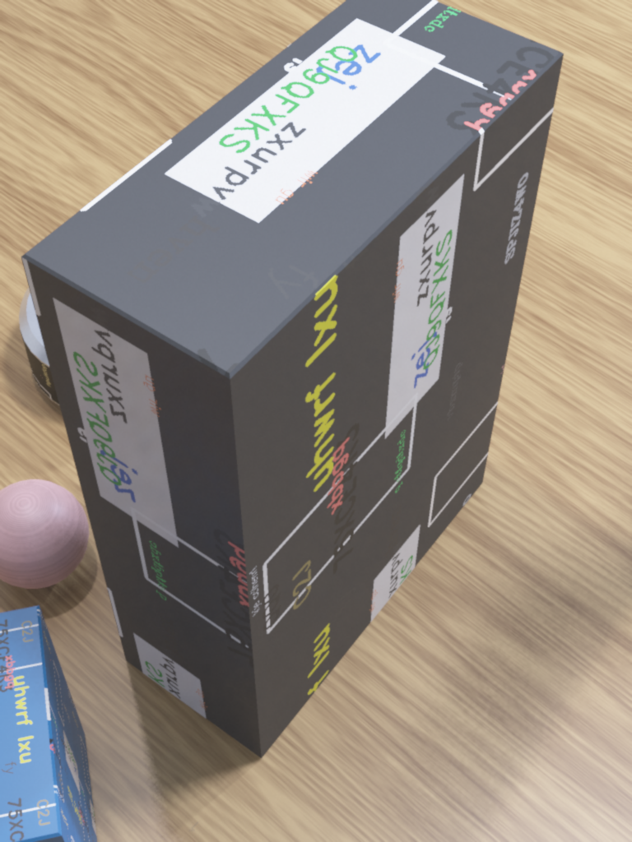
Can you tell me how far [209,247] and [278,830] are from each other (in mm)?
227

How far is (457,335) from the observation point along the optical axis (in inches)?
15.60

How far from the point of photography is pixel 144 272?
0.971 feet

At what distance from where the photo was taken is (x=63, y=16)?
28.88 inches

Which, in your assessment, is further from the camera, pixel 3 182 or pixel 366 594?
pixel 3 182

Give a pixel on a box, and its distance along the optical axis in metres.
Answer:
(296,344), 0.297 metres

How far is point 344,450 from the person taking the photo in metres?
0.360

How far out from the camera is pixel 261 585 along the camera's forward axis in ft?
1.172

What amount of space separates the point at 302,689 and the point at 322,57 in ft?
0.735

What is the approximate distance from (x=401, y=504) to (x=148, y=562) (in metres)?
0.099

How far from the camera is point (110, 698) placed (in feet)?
1.509

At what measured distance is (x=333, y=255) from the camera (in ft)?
0.983

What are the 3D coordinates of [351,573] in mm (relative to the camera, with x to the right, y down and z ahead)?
(13, 53, 427)

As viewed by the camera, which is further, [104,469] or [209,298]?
[104,469]

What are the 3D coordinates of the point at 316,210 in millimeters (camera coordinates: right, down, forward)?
(0, -54, 310)

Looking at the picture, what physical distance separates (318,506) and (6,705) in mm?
108

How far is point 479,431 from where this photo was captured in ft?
1.562

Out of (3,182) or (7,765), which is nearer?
(7,765)
